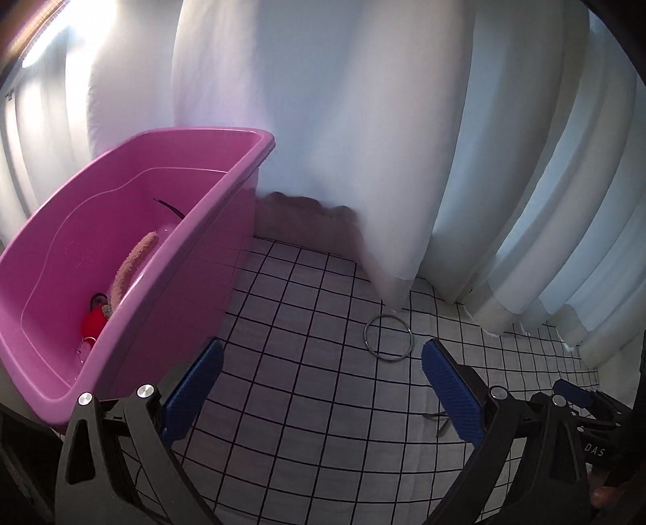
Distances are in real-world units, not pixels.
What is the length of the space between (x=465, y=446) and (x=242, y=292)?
376mm

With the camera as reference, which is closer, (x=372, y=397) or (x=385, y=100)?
(x=385, y=100)

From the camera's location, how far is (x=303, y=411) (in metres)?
0.242

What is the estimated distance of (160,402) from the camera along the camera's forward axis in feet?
0.195

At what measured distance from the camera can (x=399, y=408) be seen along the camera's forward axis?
0.838 ft

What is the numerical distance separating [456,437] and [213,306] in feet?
1.123

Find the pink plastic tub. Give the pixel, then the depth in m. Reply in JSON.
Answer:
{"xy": [121, 170], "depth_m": 0.257}

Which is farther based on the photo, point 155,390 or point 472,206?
point 472,206

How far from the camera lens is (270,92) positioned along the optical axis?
24.1 centimetres

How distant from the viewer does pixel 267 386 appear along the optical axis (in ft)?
0.838

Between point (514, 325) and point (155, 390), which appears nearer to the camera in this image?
point (155, 390)

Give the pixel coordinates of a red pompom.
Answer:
(94, 323)

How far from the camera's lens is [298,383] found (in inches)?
10.40

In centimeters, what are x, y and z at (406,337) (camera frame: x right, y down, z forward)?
(11.7, 9.5, 32.6)

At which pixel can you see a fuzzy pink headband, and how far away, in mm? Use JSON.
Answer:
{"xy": [133, 263], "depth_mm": 274}

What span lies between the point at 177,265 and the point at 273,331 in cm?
19.4

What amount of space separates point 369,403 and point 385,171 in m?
0.265

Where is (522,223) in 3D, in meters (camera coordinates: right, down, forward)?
(0.285, -0.068, 0.267)

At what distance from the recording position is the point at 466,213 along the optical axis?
28.2cm

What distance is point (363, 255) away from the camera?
0.373 meters
